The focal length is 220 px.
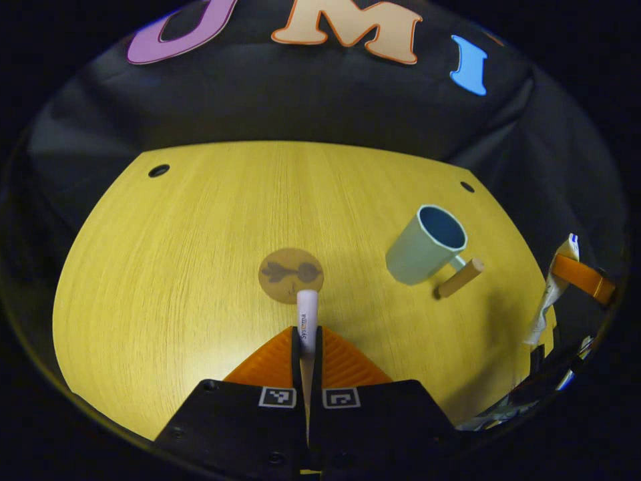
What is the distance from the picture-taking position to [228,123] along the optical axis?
16.91 inches

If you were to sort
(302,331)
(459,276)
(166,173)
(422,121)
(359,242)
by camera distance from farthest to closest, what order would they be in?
1. (422,121)
2. (166,173)
3. (359,242)
4. (459,276)
5. (302,331)

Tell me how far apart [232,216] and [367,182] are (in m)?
0.280

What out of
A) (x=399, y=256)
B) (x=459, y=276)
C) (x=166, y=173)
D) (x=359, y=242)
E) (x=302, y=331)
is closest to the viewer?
(x=302, y=331)

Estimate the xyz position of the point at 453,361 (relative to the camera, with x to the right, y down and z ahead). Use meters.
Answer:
(0.183, 0.183, 0.202)

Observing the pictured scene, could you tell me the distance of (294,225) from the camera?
0.312m

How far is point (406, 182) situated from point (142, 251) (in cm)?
54.4

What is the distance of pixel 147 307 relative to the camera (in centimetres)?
18.7

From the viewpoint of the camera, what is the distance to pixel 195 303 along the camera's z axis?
208 mm

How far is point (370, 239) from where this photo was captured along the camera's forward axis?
0.316 metres

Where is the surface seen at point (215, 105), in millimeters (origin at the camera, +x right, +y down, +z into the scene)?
(-248, -376, 372)

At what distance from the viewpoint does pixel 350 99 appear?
0.413 metres

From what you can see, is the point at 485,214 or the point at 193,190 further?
the point at 485,214

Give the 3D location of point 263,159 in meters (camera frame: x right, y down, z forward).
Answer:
(-0.126, -0.207, 0.435)

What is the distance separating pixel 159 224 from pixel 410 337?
409 mm

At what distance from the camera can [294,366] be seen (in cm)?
9.2

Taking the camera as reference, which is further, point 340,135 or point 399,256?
point 340,135

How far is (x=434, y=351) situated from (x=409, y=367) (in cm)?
4.5

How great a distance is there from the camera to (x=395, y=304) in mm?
251

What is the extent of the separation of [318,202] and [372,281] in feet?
0.570

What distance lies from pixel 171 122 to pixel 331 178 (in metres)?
0.455

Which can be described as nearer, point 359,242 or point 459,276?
point 459,276

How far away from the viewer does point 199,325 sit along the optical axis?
0.192 meters
